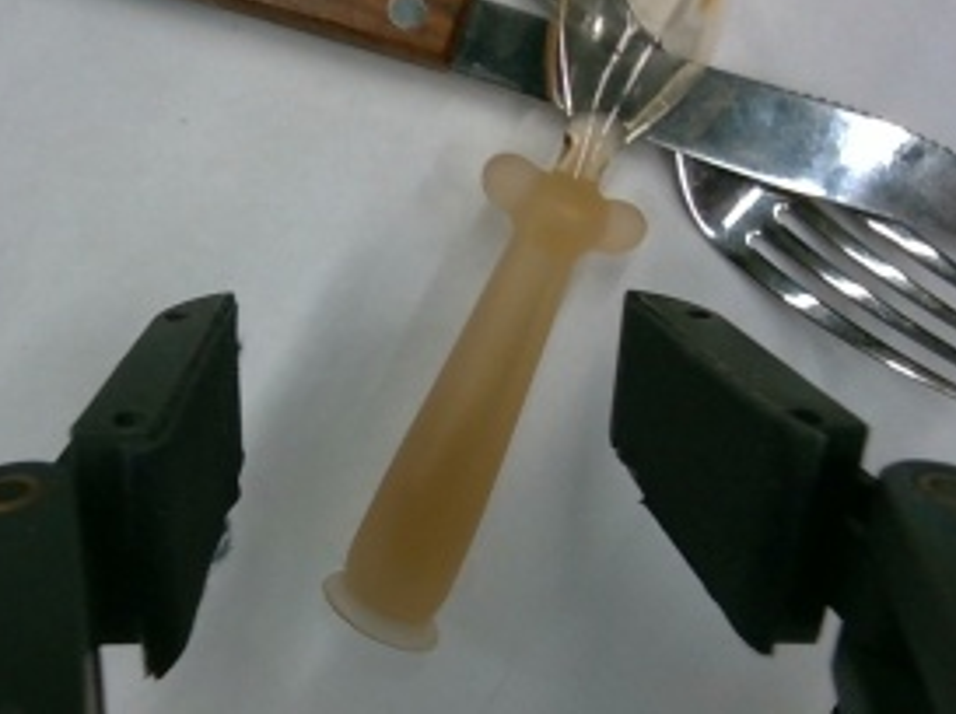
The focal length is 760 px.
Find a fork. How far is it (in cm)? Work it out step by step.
Location: (768, 229)
Edge pixels: (822, 328), (885, 222)
Size in pixels = √((885 − 822)² + (328 − 222)²) = 123 px
Real size ≈ 2.1 cm
Distance from the camera = focal length × real size / size in pixels = 760 × 2.1 / 123 = 13.0 cm
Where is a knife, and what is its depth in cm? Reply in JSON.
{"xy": [828, 152], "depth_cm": 12.5}
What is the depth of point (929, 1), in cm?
12.9
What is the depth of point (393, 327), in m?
0.133
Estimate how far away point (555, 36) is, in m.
0.122
